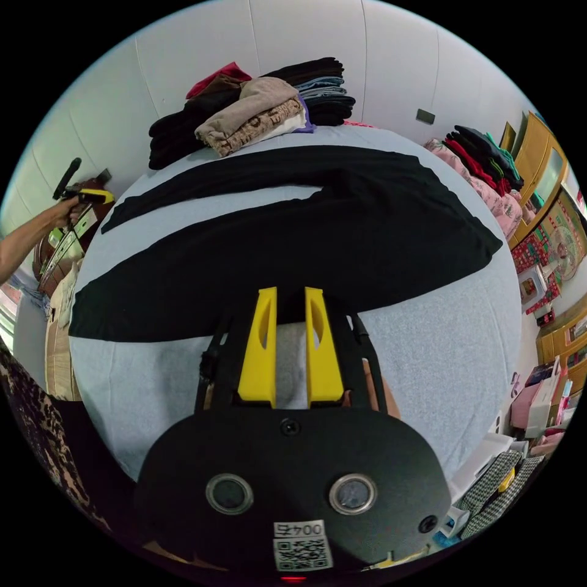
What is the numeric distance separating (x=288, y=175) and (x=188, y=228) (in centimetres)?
22.0

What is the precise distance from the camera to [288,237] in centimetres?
22.3

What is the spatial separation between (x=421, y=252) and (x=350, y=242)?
0.359ft

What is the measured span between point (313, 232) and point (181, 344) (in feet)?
0.769

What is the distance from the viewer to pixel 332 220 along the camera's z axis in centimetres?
22.5

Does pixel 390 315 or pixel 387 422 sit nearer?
pixel 387 422

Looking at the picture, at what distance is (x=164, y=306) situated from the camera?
20.6cm

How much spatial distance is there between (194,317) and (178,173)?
585 millimetres

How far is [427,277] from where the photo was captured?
193 millimetres

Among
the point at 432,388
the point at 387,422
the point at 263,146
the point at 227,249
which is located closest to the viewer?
the point at 387,422

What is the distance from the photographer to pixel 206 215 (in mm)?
287

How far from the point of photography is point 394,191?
234mm

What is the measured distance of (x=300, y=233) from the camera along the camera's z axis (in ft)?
0.733

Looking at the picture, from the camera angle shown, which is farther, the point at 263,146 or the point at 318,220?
the point at 263,146

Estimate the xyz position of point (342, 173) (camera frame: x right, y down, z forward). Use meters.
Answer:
(0.083, -0.220, 0.249)

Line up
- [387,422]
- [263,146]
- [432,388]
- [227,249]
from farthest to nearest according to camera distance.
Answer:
[263,146], [227,249], [432,388], [387,422]

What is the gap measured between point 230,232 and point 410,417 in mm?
341

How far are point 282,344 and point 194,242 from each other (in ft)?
0.691

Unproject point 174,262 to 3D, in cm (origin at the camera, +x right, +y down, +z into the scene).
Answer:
(-19.0, -5.6, 22.6)

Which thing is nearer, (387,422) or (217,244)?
(387,422)

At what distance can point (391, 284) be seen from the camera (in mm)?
193

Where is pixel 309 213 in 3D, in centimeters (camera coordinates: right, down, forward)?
(2.1, -12.4, 23.3)

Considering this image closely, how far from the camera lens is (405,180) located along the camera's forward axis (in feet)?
0.918
